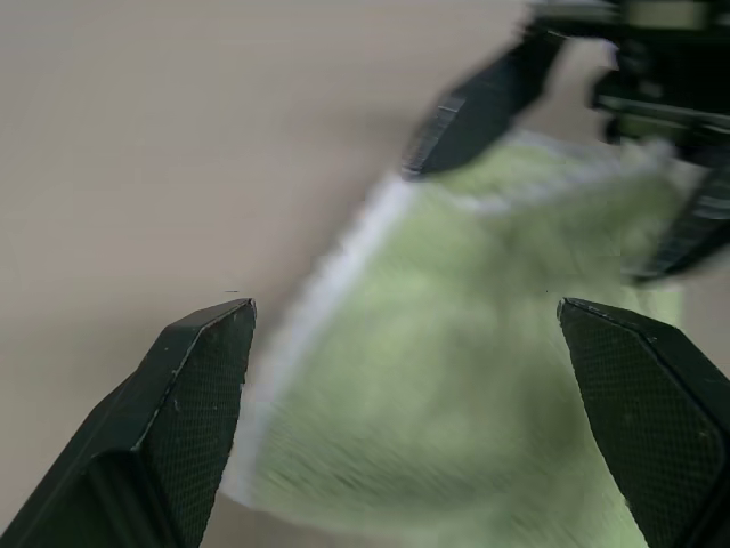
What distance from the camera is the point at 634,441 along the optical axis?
2.96 inches

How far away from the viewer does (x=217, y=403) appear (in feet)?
0.260

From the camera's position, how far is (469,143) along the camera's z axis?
152mm

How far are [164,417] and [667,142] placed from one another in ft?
0.510

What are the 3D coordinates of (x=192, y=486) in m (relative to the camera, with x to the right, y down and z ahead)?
(-0.026, 0.032, 0.067)

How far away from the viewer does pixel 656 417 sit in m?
0.069

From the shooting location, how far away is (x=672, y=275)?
10.0 cm

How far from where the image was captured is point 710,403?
61 mm

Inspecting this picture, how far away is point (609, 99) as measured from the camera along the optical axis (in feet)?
0.480

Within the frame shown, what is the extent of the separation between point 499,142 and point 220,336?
0.392ft

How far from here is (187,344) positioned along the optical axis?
0.071m

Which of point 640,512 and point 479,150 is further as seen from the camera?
point 479,150

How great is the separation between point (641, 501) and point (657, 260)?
2.11 inches

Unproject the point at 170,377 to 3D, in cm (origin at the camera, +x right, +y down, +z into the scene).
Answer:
(-2.8, 1.5, 6.5)

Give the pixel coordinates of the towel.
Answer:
(457, 387)

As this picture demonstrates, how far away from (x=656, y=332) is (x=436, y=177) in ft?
0.289

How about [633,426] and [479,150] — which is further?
[479,150]
